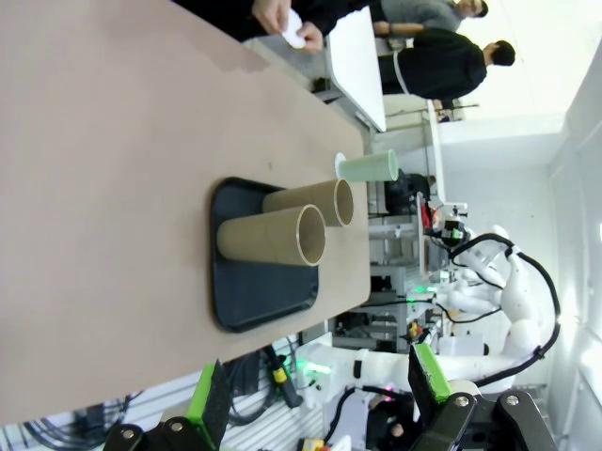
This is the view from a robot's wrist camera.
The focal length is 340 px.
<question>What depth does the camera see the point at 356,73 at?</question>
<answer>Estimated at 113.6 centimetres.</answer>
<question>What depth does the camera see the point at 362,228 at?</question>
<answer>Estimated at 111.5 centimetres.</answer>
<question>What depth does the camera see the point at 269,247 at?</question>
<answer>Estimated at 47.7 centimetres.</answer>
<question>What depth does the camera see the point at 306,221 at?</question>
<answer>Estimated at 51.6 centimetres.</answer>
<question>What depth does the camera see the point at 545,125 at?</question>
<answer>Estimated at 286.6 centimetres.</answer>
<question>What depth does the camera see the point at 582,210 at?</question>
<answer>Estimated at 265.1 centimetres.</answer>
